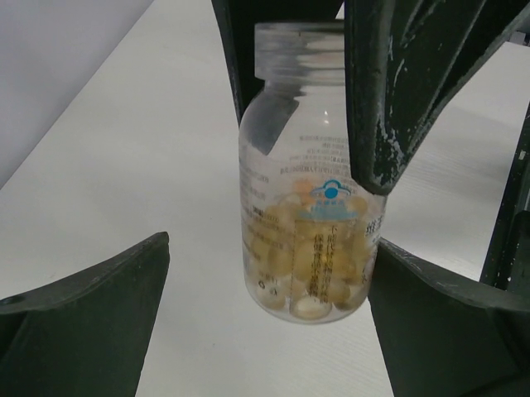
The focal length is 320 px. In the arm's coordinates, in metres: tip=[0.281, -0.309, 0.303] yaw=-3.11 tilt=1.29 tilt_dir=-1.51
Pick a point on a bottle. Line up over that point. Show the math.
Bottle: at (311, 222)
Going straight down, the gripper lands at: (263, 239)
Gap right in the picture ≈ 0.021 m
Gap up in the picture ≈ -0.012 m, after correcting for the viewing angle (in raw pixels, the point is above the landing spot)
Picture right, in the arm's axes = (cos(yaw), sin(yaw)) = (cos(-3.11), sin(-3.11)) = (-1.000, -0.032)
Picture up, in the arm's axes = (-sin(yaw), cos(yaw)) = (0.032, -1.000)
Move = gap right * picture right + gap up * picture up = 0.021 * (-1.000, -0.032) + (-0.012) * (0.032, -1.000) = (-0.021, 0.011) m
Goal = tip + move = (0.281, -0.309) + (-0.021, 0.011) = (0.260, -0.298) m
Length of the move = sqrt((-0.021)^2 + 0.011^2) = 0.024 m
Lined up before the move (within 0.02 m)? 0.024 >= 0.02, so no
